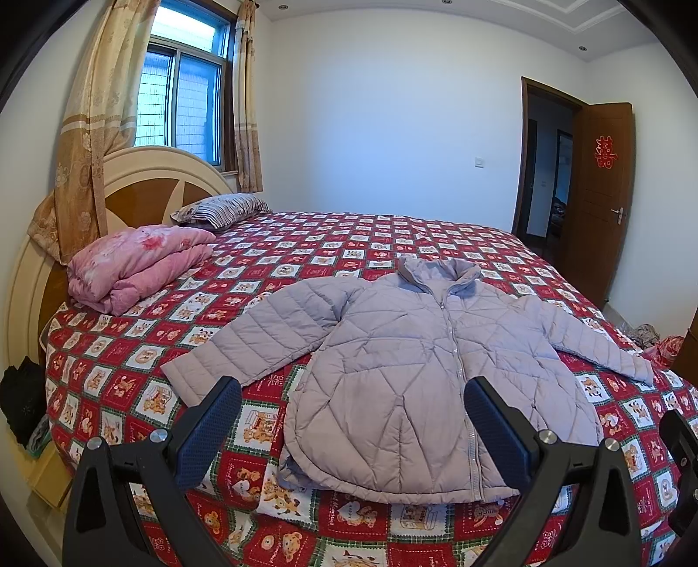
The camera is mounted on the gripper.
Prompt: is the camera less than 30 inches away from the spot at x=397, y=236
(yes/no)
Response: No.

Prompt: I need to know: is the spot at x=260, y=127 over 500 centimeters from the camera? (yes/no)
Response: No.

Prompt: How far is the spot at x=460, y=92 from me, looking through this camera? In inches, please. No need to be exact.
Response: Around 68 inches.

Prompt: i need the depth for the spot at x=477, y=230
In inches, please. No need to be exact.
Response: Around 54 inches.

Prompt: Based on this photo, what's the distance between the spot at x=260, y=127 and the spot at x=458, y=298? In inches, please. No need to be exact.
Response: They're about 94 inches apart.

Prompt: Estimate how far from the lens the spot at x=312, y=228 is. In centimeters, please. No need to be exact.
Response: It's roughly 128 centimeters from the lens.

